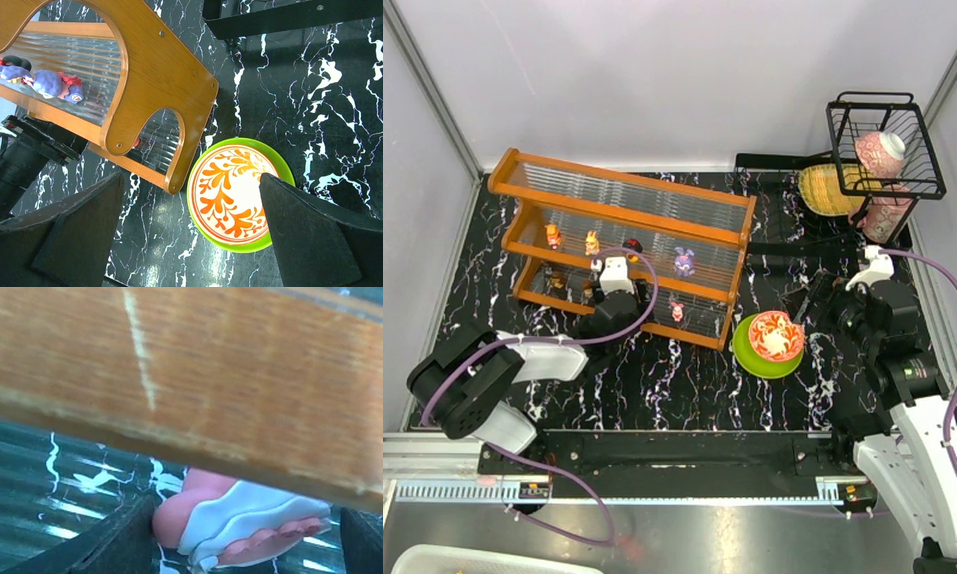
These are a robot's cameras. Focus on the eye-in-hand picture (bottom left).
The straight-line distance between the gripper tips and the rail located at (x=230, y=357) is 106 millimeters.
